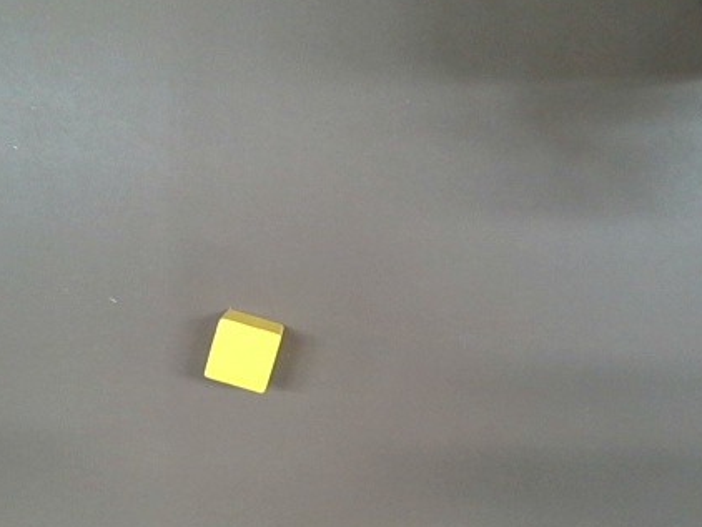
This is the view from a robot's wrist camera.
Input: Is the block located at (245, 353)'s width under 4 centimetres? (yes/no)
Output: No
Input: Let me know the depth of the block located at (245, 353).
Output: 49.8 centimetres
